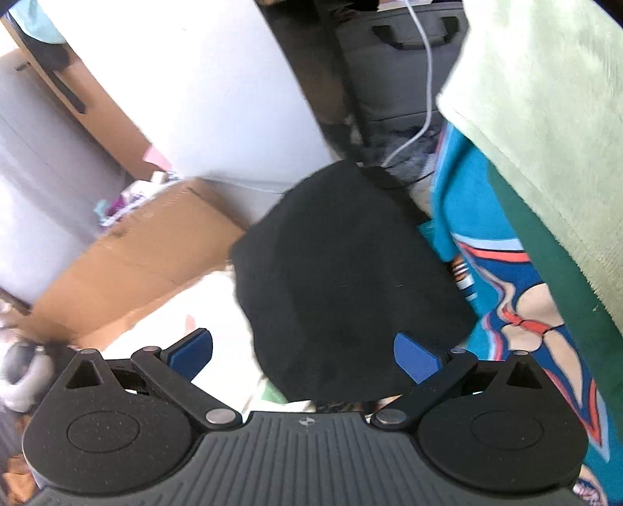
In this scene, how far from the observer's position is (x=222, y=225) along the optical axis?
0.50 m

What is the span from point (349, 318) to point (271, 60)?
36.9 cm

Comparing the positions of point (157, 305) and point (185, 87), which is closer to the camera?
point (185, 87)

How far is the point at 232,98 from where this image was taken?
36.6 cm

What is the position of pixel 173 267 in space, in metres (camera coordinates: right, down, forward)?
(-0.283, 0.007, 0.566)

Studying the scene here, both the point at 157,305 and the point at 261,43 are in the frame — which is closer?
the point at 261,43

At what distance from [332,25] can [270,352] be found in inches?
22.59

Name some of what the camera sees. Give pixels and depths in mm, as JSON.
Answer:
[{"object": "folded black garment", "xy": [346, 280], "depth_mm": 380}]

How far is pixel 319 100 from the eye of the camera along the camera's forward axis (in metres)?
0.65

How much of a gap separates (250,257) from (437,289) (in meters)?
0.27

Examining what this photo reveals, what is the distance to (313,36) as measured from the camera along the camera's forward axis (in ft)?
1.88

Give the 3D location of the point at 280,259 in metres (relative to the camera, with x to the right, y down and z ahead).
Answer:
(-0.039, -0.006, 0.403)

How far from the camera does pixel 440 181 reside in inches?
7.61

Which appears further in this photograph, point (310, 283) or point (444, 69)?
point (444, 69)

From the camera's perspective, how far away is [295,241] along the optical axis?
40.9cm

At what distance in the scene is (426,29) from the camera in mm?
417

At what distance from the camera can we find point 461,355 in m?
0.08

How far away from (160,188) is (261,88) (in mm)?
252
